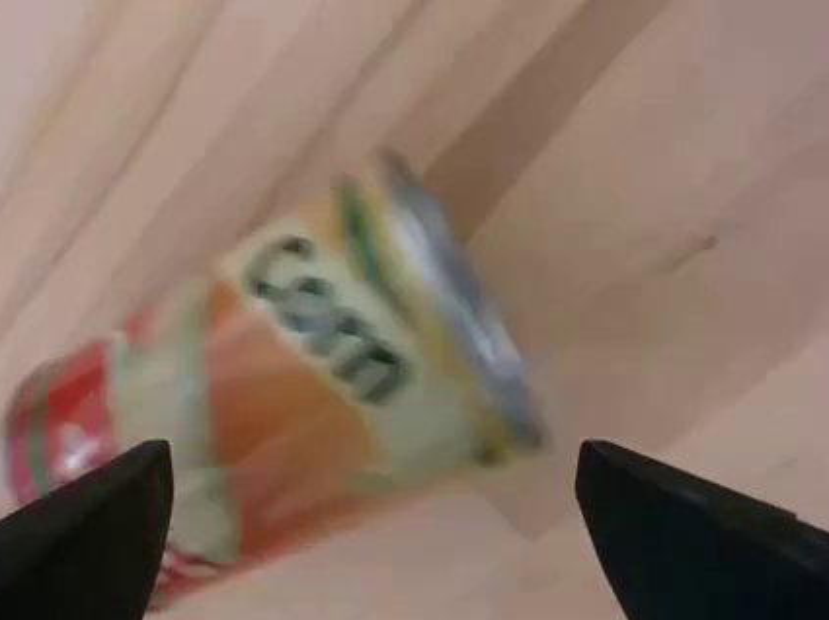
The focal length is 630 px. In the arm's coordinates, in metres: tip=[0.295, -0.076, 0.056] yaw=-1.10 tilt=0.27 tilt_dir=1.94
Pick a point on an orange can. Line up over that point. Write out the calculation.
Orange can: at (318, 369)
Going straight down, the gripper lands at: (392, 449)
Offset right in the image ≈ -0.013 m
Offset up in the image ≈ 0.014 m
Image right, in the arm's axes = (cos(yaw), sin(yaw)) = (cos(-1.10), sin(-1.10)) = (0.454, -0.891)
Image up, in the arm's axes = (-sin(yaw), cos(yaw)) = (0.891, 0.454)
Move = offset right × image right + offset up × image up = -0.013 × (0.454, -0.891) + 0.014 × (0.891, 0.454) = (0.007, 0.018) m
Goal = tip + move = (0.295, -0.076) + (0.007, 0.018) = (0.302, -0.058) m
Distance to move = √(0.007² + 0.018²) = 0.019 m
Lined up to begin with (within 0.02 m)? 0.019 < 0.02, so yes
